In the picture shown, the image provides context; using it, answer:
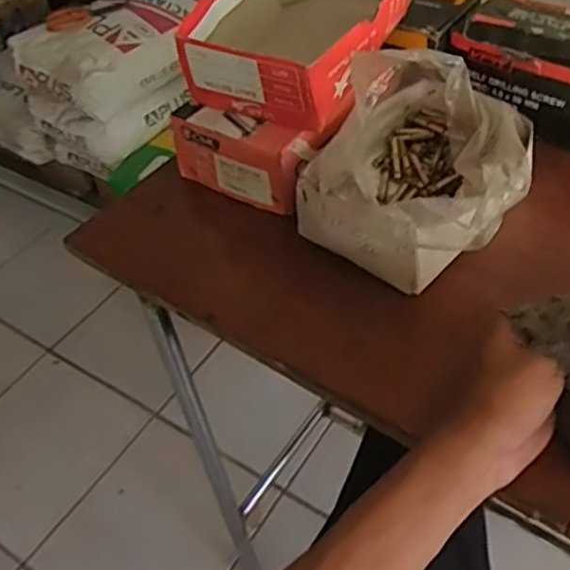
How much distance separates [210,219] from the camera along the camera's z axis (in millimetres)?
655

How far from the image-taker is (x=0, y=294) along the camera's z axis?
158.8 centimetres

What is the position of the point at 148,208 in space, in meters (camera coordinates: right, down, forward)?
(-0.124, -0.074, 0.647)

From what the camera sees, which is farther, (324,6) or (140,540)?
(140,540)

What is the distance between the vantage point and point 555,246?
57.4 cm

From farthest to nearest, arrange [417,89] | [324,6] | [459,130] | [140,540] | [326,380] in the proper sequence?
1. [140,540]
2. [324,6]
3. [417,89]
4. [459,130]
5. [326,380]

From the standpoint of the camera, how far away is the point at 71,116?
142.5 centimetres

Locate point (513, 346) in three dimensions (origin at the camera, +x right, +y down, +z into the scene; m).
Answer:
(0.144, 0.038, 0.427)

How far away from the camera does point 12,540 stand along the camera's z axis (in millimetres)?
1223

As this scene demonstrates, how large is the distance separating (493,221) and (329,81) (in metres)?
0.191

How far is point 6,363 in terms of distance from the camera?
146.2cm

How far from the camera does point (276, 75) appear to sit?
55.4 centimetres

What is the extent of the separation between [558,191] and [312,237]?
237 millimetres

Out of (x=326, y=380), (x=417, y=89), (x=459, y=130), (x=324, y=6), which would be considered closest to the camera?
(x=326, y=380)

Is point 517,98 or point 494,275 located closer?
point 494,275

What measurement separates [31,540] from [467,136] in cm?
99.1

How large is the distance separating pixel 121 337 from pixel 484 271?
112.3 cm

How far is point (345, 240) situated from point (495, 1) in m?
0.360

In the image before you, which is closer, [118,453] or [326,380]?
[326,380]

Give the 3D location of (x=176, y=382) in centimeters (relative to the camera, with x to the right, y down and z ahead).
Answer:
(-11.6, 10.3, 80.8)

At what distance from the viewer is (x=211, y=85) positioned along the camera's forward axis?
60.8cm

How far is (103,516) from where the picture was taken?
4.014 feet

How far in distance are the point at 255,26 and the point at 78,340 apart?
3.272 feet
